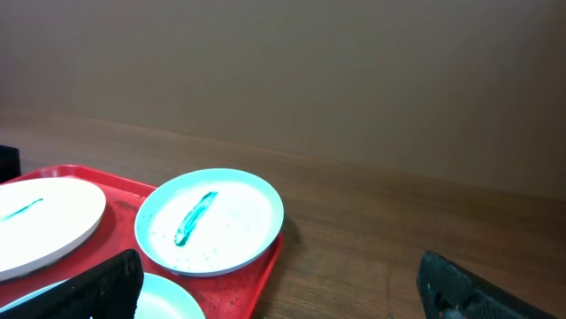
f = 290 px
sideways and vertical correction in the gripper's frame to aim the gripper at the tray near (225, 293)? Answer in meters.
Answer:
Left: 0.06 meters and down: 0.18 meters.
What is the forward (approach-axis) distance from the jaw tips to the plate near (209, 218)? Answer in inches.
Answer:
Approx. 10 inches.
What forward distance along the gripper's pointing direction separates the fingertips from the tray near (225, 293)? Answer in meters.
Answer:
Approx. 0.14 meters.
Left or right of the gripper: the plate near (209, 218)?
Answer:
Left.
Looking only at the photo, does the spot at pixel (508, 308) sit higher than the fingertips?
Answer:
No.
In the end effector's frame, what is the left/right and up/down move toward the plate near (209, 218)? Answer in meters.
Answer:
Left: 0.10 meters and down: 0.16 meters.
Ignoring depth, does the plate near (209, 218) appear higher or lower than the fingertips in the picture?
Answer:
Higher.
